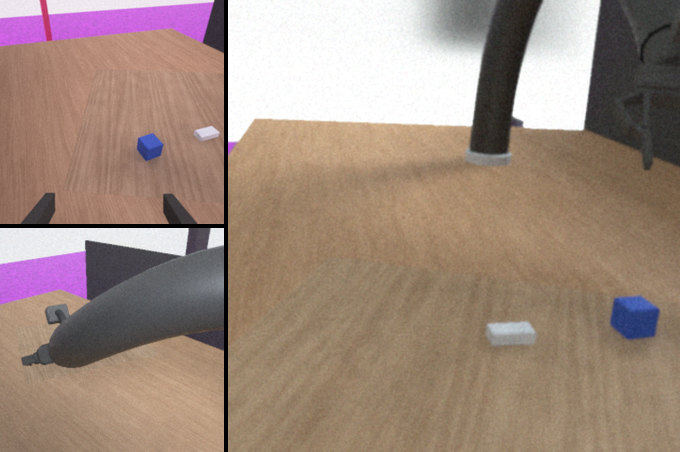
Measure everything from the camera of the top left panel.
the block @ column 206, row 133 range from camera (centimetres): 35.5
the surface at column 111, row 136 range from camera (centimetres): 36.0
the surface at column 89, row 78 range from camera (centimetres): 53.1
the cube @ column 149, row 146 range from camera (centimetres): 30.6
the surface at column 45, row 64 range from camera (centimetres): 59.6
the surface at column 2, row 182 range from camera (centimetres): 28.3
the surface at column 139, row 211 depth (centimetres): 25.6
